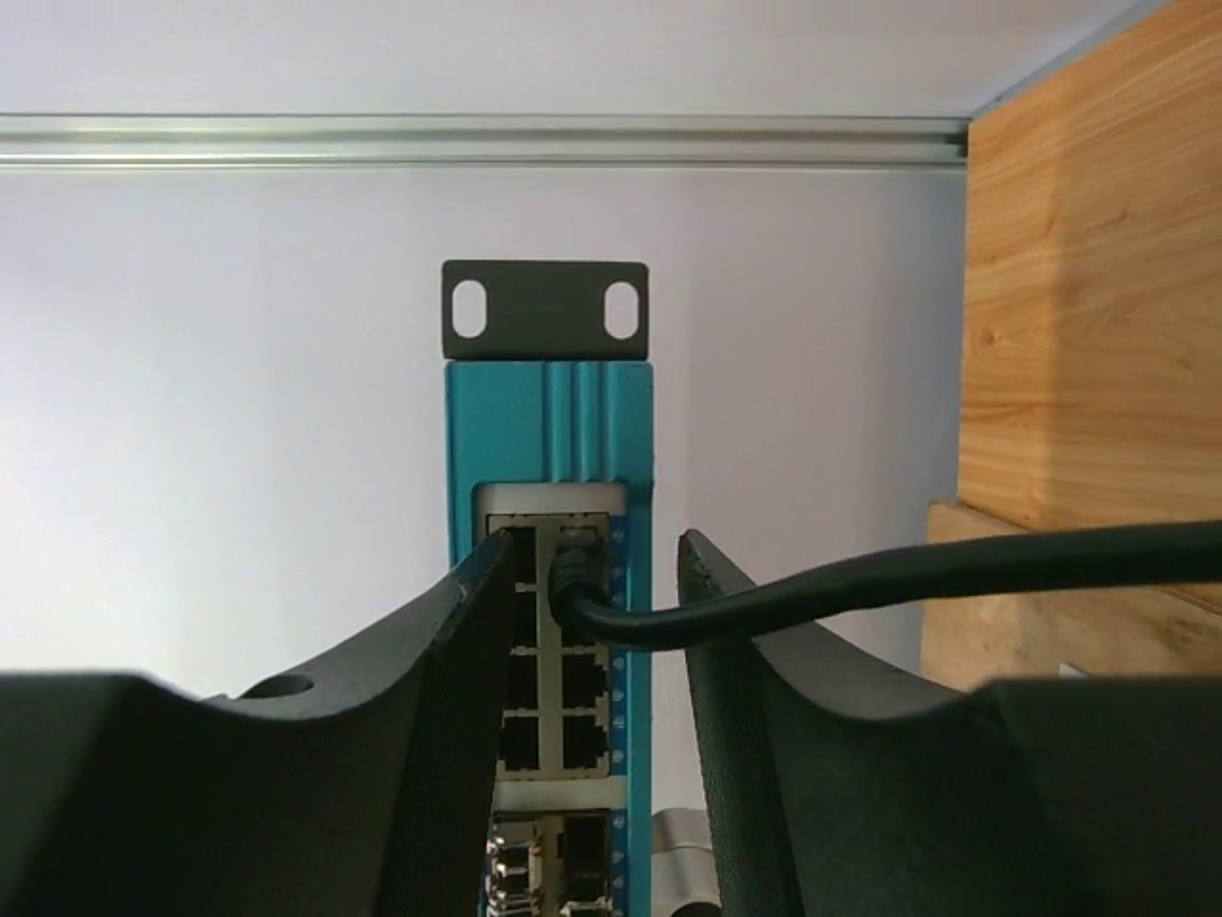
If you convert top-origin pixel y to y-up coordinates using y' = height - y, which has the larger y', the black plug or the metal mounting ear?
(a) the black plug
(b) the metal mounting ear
(b) the metal mounting ear
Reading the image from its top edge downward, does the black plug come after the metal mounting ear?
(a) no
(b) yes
(b) yes
